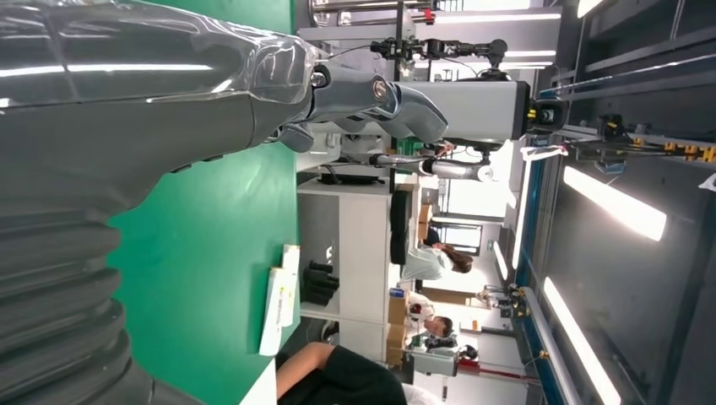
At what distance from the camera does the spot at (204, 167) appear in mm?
573
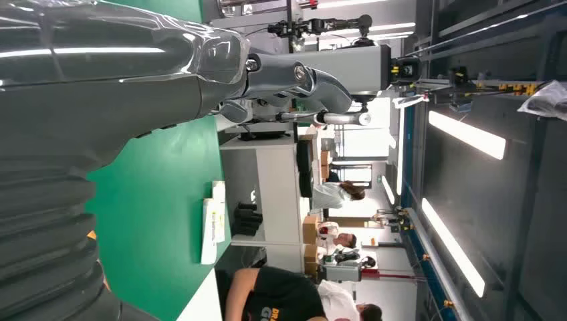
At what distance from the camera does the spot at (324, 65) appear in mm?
1589
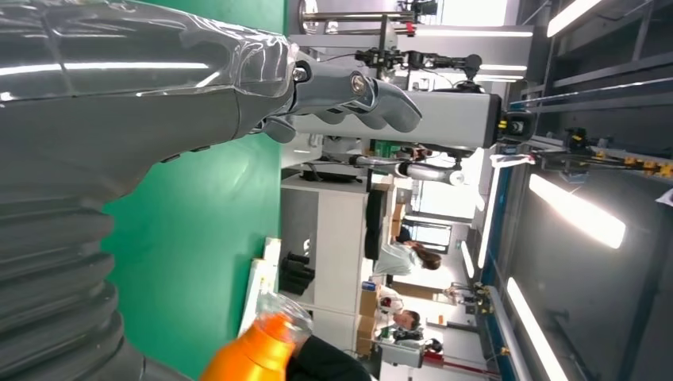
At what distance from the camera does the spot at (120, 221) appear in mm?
428
